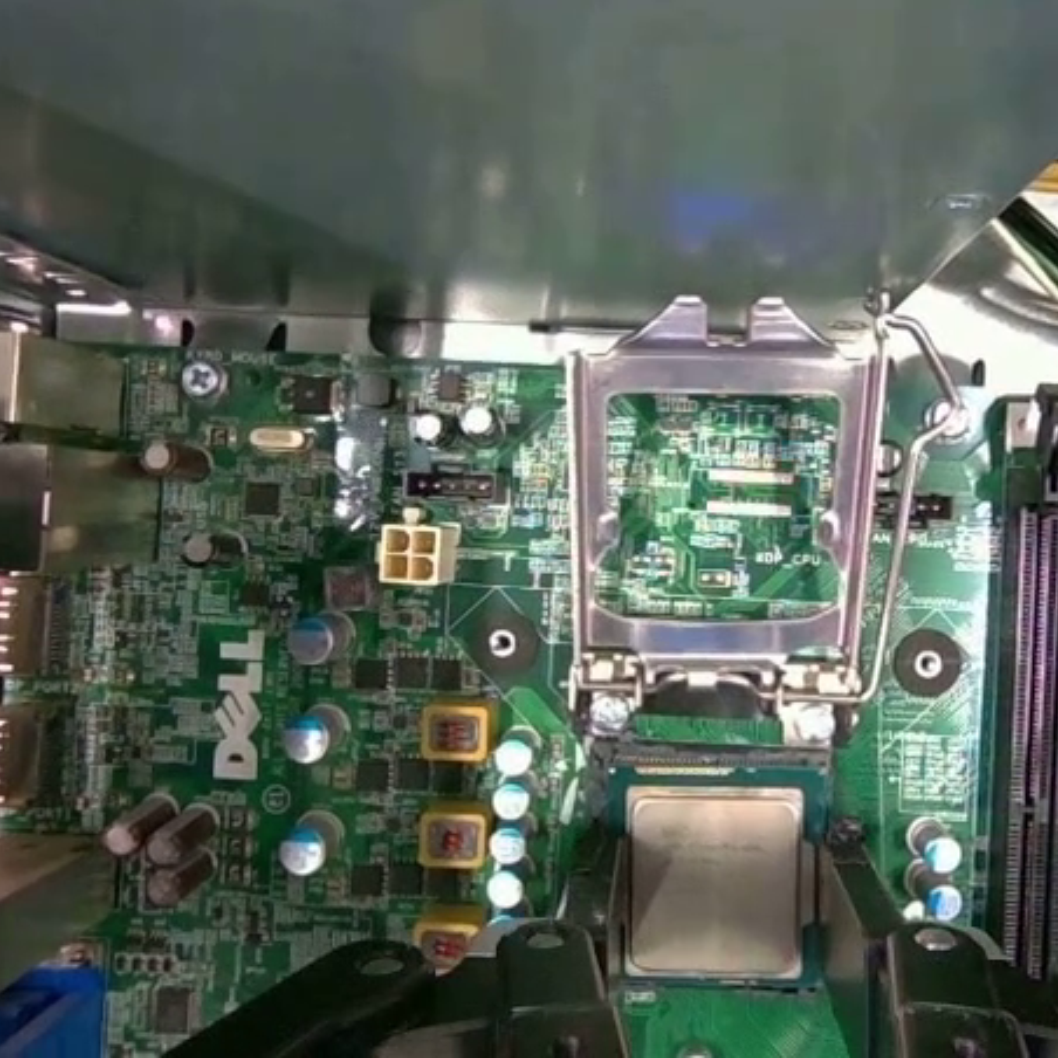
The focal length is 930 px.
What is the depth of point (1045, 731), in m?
0.16
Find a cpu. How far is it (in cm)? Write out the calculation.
Location: (717, 878)
Edge pixels: (709, 980), (713, 788)
Size in the image = √((713 - 709)² + (980 - 788)²) = 192 px
Real size ≈ 3.3 cm
Distance = focal length · real size / size in the image = 930 · 3.3 / 192 = 16.0 cm
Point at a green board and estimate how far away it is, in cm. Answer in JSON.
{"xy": [275, 523], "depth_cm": 16.3}
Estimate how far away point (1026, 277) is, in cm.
17.2
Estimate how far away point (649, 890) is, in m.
0.15
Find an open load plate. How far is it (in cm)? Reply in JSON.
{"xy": [593, 523], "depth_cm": 15.0}
